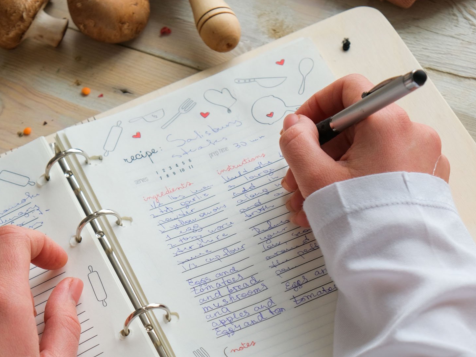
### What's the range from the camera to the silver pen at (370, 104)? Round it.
40 centimetres

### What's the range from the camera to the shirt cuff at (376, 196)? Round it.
40 centimetres

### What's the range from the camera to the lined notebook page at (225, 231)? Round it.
46 centimetres

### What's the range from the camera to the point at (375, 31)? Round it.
52 centimetres

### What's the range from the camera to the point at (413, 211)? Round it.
40 centimetres

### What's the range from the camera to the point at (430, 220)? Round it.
40 centimetres

